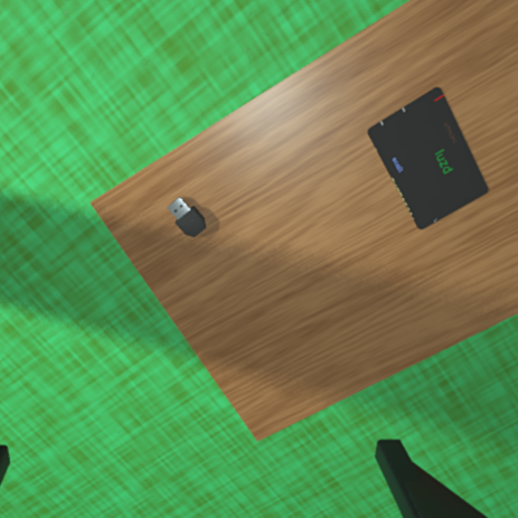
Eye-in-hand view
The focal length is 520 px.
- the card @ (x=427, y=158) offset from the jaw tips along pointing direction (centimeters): 24.0
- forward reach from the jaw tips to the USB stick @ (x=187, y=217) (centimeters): 23.4
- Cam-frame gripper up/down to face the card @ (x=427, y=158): up
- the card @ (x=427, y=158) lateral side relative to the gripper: right
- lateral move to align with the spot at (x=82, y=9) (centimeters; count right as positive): -6.9
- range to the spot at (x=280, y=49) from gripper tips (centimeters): 27.5
